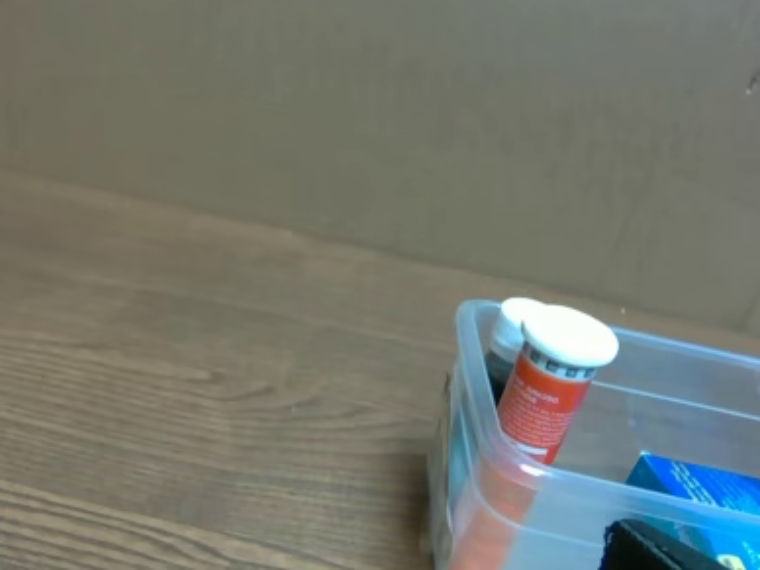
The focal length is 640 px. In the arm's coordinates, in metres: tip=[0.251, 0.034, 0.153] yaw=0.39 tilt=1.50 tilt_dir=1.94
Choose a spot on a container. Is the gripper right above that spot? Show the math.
Container: at (698, 404)
Where the gripper would land: below the image
Error right in the image ≈ 0.246 m
Error up in the image ≈ 0.211 m
Image right, in the arm's axes = (cos(yaw), sin(yaw)) = (cos(0.39), sin(0.39)) = (0.925, 0.380)
Image up, in the arm's axes = (-sin(yaw), cos(yaw)) = (-0.380, 0.925)
Move = error right * image right + error up * image up = 0.246 * (0.925, 0.380) + 0.211 * (-0.380, 0.925) = (0.147, 0.289) m
Goal = tip + move = (0.251, 0.034) + (0.147, 0.289) = (0.398, 0.323) m
Length of the move = sqrt(0.147^2 + 0.289^2) = 0.324 m
Lined up (within 0.02 m)? 0.324 >= 0.02, so no
